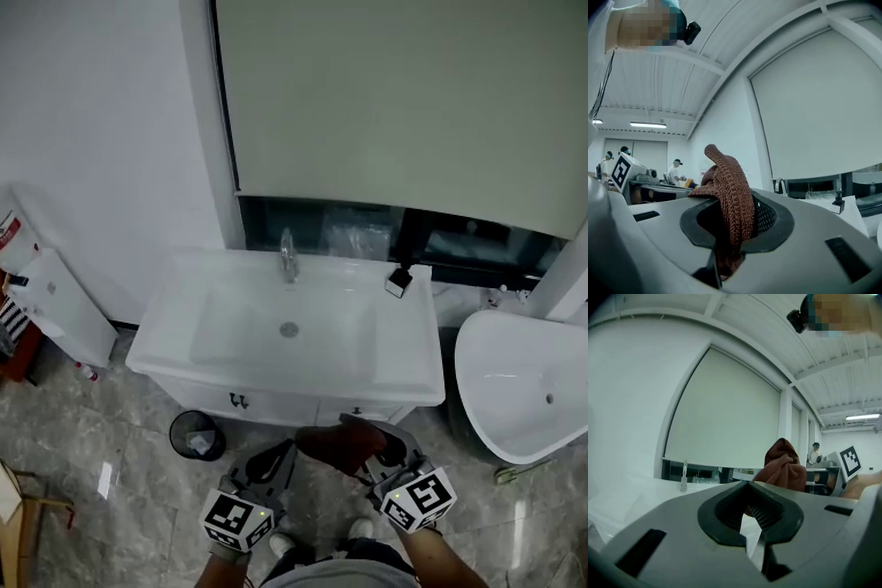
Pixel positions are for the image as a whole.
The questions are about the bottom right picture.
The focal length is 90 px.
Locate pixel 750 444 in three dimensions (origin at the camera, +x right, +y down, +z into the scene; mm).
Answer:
(215, 44, 1167)

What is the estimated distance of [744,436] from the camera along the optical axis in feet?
3.694

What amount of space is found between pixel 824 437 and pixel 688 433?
14.812ft

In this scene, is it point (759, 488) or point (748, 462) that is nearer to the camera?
point (759, 488)

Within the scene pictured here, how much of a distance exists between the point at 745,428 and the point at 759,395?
0.651m

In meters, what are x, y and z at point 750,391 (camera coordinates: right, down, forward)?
(0.228, -0.758, 1.193)

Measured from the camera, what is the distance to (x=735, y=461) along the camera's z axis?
1060 mm

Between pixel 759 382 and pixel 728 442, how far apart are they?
1159 millimetres

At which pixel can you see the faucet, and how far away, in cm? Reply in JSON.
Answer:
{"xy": [684, 476], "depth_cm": 54.1}

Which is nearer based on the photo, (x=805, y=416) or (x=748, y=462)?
(x=748, y=462)

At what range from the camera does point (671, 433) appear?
0.768 metres

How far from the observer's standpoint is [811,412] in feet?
6.445

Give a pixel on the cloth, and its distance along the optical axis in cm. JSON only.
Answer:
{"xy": [784, 465], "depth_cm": 13.7}

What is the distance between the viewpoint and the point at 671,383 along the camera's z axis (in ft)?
2.005

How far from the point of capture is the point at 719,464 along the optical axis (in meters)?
0.967

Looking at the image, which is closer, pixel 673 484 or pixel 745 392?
pixel 673 484

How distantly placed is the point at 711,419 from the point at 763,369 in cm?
125.2

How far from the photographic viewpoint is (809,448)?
2.139 meters

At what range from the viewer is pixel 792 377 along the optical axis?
120.4cm
